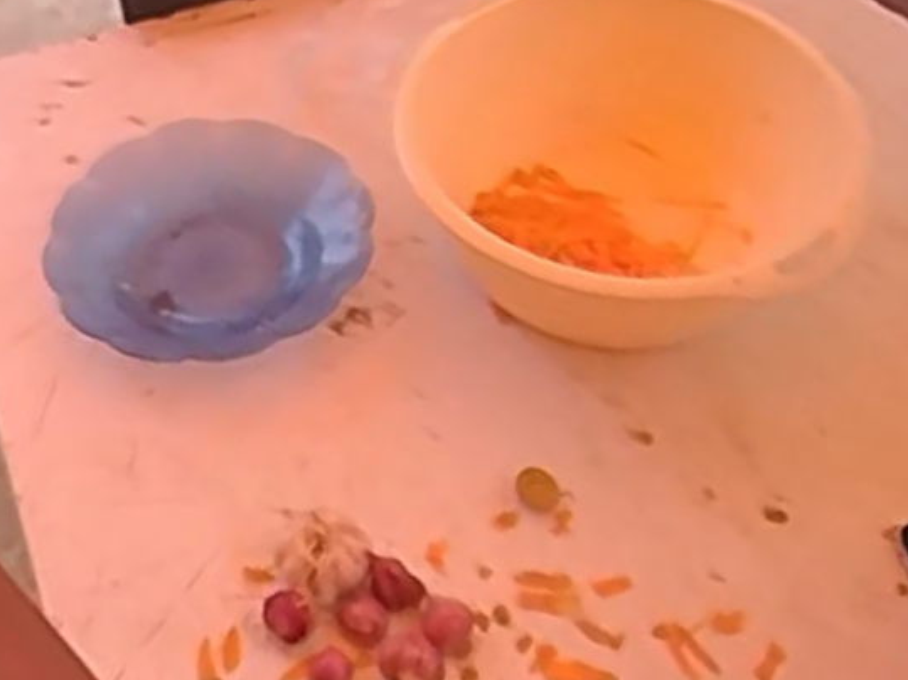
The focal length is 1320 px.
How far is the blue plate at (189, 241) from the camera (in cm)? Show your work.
Endpoints: (45, 243), (373, 243)
Actual span ≈ 19.1 cm
Apparent span = 373 - 45 = 328 px
Depth = focal length * actual span / apparent span = 1320 * 19.1 / 328 = 76.9 cm
